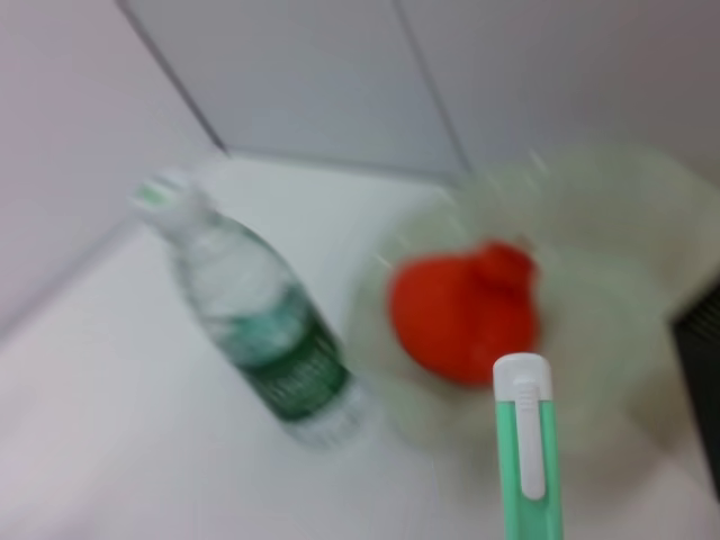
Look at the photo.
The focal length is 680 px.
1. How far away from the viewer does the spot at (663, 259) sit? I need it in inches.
14.9 in.
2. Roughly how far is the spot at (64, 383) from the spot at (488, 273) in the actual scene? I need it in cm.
42.1 cm.
